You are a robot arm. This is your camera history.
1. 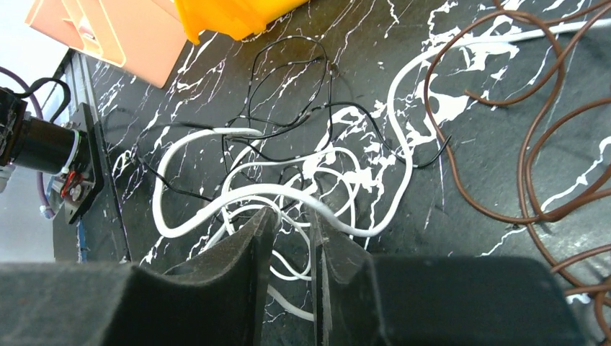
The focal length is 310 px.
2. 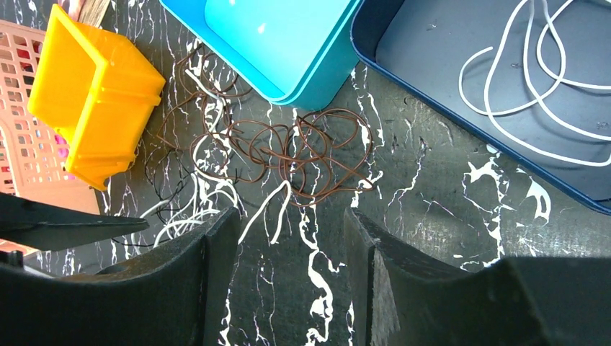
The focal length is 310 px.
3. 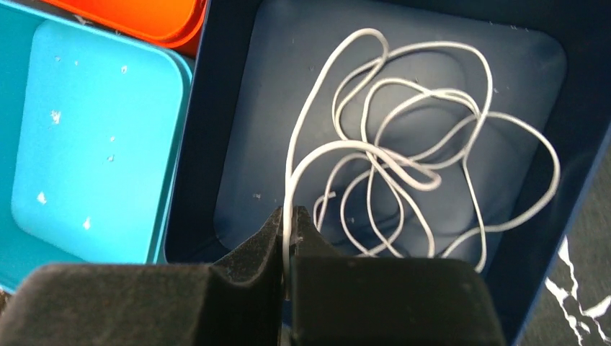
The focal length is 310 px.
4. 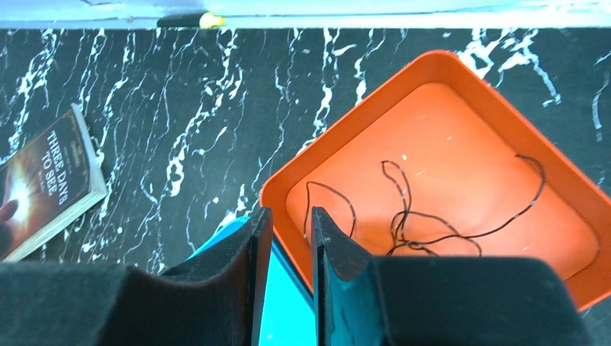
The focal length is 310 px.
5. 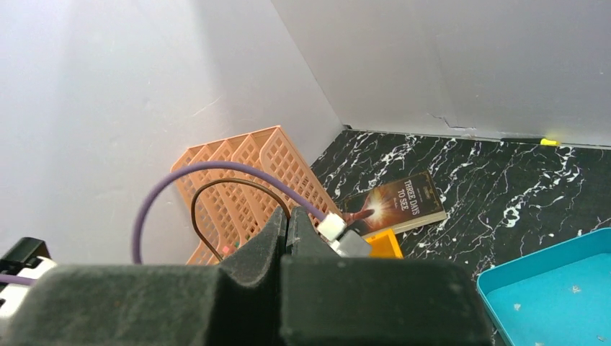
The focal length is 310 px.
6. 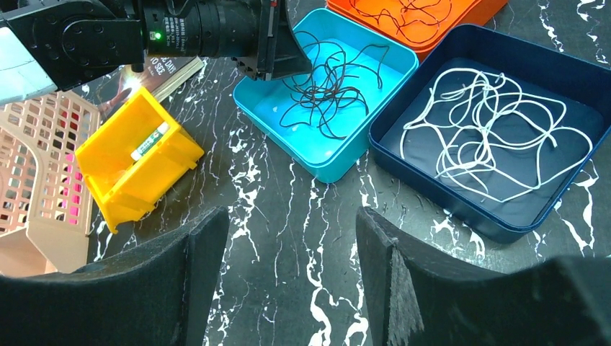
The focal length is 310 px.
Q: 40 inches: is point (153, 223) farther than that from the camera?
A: No
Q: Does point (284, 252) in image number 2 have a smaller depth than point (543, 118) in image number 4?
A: No
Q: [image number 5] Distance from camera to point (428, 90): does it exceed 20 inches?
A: Yes
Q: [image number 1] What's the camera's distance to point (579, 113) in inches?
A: About 4.5 inches
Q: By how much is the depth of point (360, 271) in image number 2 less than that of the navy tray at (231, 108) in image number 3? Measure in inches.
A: 4.0 inches
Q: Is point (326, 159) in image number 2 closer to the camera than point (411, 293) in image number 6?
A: No
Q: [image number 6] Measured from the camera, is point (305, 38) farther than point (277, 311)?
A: Yes
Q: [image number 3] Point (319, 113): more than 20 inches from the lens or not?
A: No
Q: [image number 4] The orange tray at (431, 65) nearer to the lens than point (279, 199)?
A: Yes
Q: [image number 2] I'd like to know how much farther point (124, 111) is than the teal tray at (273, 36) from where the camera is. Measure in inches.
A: About 2.4 inches
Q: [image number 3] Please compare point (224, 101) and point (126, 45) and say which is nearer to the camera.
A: Point (224, 101)
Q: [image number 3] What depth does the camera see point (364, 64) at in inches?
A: About 7.5 inches
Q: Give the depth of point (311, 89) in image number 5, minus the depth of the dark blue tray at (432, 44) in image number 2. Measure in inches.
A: 29.1 inches
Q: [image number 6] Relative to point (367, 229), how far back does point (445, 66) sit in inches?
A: About 11.0 inches
